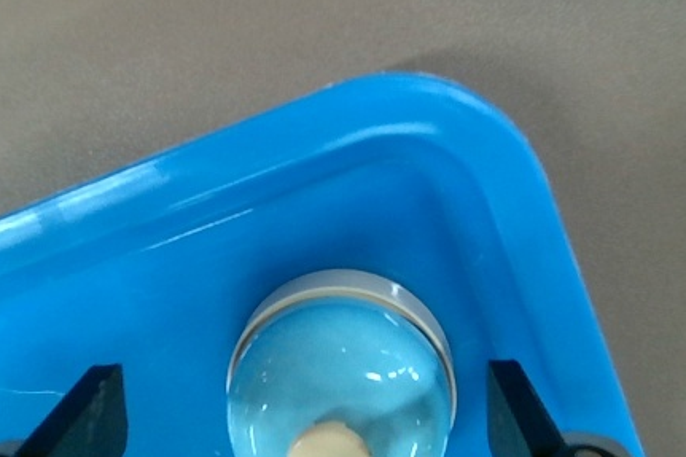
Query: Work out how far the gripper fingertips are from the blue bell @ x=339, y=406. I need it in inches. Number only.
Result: 0.8
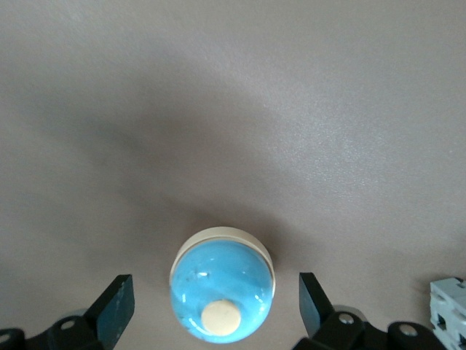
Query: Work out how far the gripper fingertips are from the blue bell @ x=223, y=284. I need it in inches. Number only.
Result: 0.9
